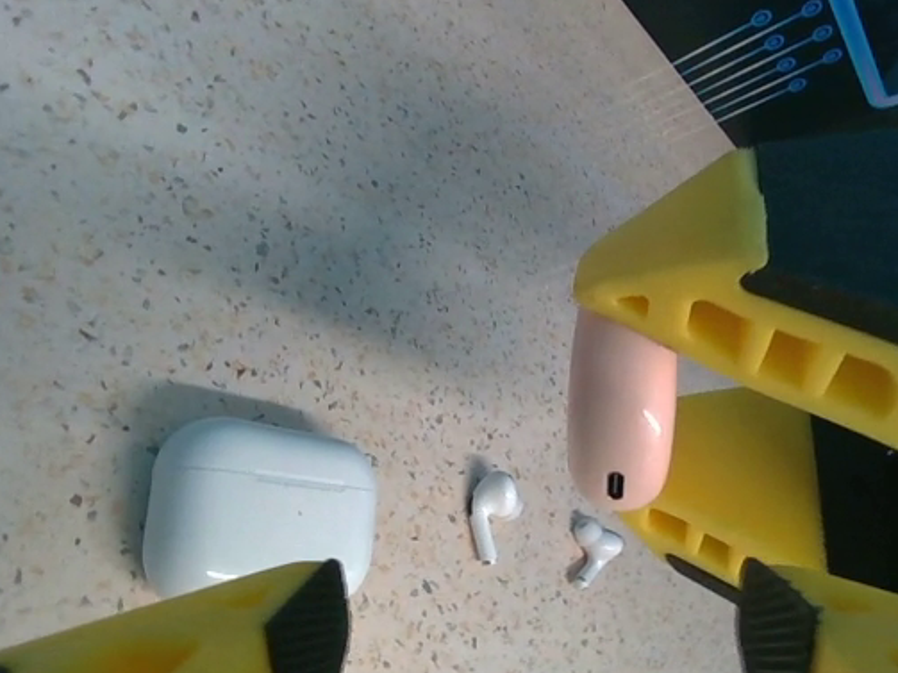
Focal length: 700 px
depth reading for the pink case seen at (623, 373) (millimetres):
126
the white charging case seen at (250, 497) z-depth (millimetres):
159
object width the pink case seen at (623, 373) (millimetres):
20
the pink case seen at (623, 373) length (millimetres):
35
